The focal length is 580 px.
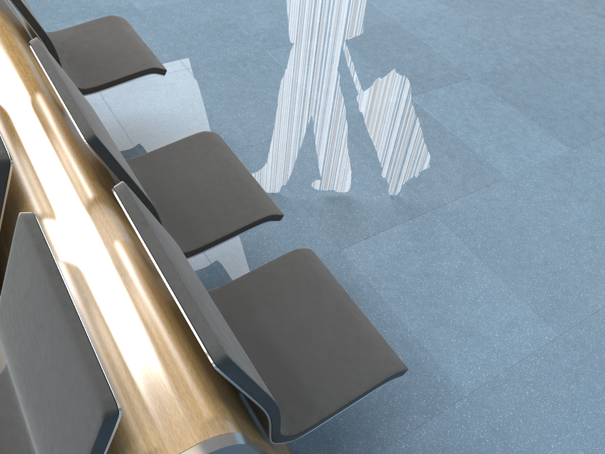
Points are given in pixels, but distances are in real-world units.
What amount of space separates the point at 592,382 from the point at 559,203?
937 millimetres

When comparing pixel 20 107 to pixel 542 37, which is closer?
pixel 20 107

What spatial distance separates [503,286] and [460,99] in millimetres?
1317

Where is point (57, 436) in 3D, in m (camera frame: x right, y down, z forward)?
(-0.43, 0.37, 1.03)

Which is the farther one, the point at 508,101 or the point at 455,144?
the point at 508,101

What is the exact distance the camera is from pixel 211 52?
3295 millimetres

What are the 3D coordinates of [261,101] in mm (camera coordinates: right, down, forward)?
(-214, -657, 3012)

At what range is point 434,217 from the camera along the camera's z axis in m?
2.53

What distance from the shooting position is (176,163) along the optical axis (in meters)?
2.03

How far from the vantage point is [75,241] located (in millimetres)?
1235

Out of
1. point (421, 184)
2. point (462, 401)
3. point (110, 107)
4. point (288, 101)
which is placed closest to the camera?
point (462, 401)

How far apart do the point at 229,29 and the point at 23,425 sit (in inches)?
108

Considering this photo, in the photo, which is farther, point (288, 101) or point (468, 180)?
point (468, 180)

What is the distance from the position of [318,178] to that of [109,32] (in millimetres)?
1137

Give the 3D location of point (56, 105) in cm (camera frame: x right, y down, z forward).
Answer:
(-70, -34, 163)

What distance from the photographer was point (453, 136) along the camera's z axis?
2960 millimetres

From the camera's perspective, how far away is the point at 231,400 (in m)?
1.19

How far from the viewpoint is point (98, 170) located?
158cm

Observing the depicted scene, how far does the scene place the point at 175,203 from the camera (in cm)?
190

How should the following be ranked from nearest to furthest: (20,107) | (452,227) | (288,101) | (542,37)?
(20,107) → (288,101) → (452,227) → (542,37)

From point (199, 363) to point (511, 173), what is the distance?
214 centimetres

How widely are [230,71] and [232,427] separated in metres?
2.49

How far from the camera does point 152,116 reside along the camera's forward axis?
112 inches
